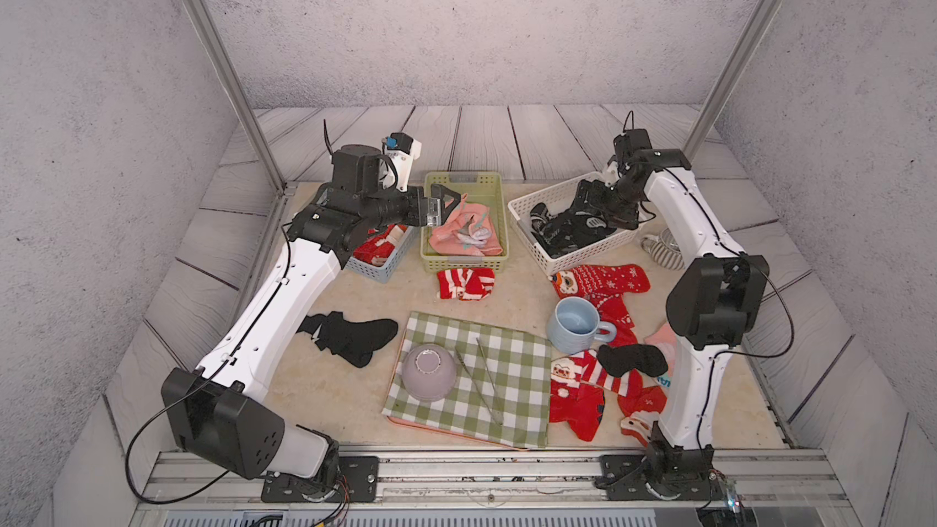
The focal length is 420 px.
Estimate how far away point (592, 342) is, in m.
0.907
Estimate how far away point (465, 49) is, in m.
0.966
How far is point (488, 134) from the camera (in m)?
1.150
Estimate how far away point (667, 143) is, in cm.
117.4
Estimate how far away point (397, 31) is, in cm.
93.4
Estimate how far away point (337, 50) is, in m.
0.967
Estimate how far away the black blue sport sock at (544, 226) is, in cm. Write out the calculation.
Endpoints: (529, 211), (560, 242)
Physical size ≈ 11.1 cm
Size in pixels = √((560 - 529)² + (242 - 211)²) = 44 px
Depth = focal length · physical size / size in pixels = 420 · 11.1 / 44 = 106.0 cm
